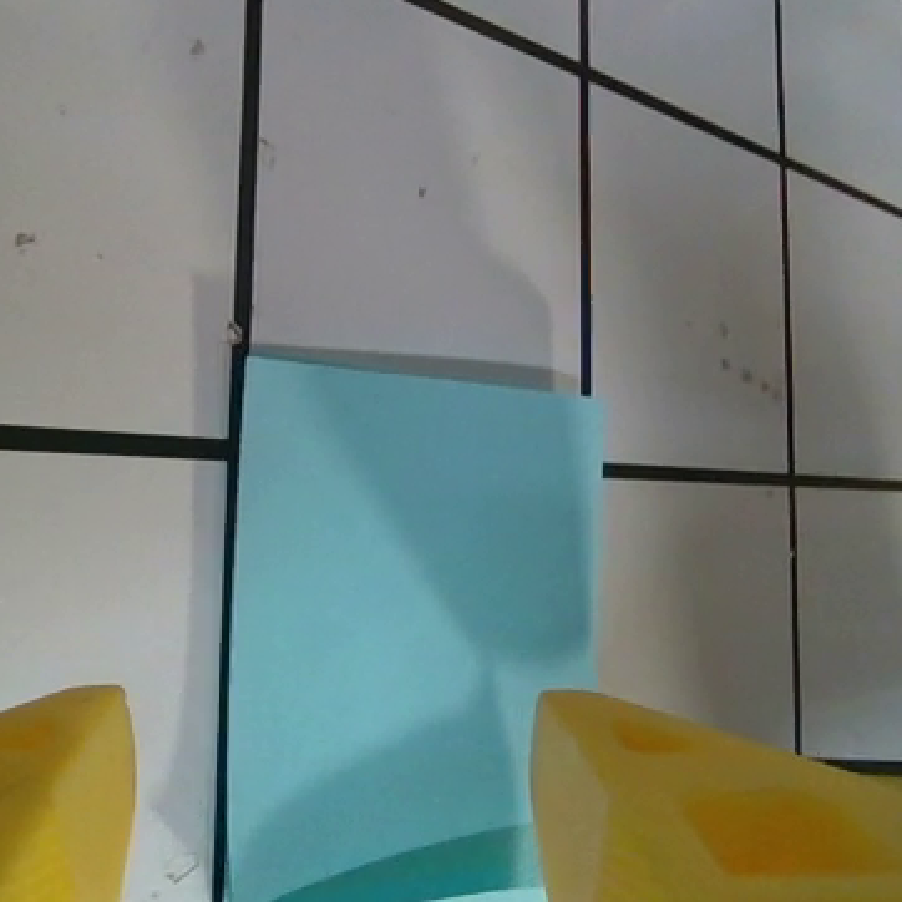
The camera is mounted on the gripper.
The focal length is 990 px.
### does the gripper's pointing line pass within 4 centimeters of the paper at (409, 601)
Nope

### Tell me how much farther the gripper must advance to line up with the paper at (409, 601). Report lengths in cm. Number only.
8.8

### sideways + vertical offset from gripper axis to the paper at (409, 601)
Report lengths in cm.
1.7 to the right; 5.5 down

